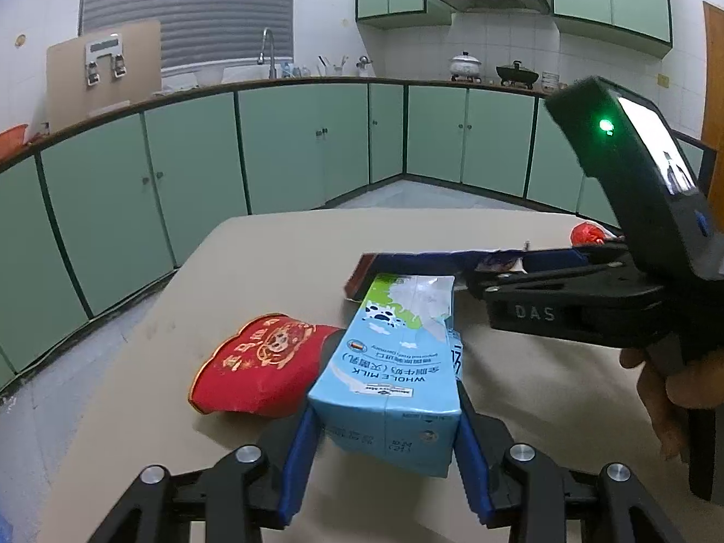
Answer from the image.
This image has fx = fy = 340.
Input: in this photo, which way does the red cup-like wrapper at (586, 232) have to slide to end up at the light blue whole-milk carton at (385, 398): right or left?
Output: Left.
Input: Seen from the camera, does the light blue whole-milk carton at (385, 398) have to move closer or farther to get over to the red cup-like wrapper?
Output: Farther.
Input: If someone slid the red cup-like wrapper over to the light blue whole-milk carton at (385, 398), would it travel up or down in the frame?
Output: Down.
Input: Looking at the gripper camera image, is the light blue whole-milk carton at (385, 398) narrower than 0.07 metres?
Output: Yes.
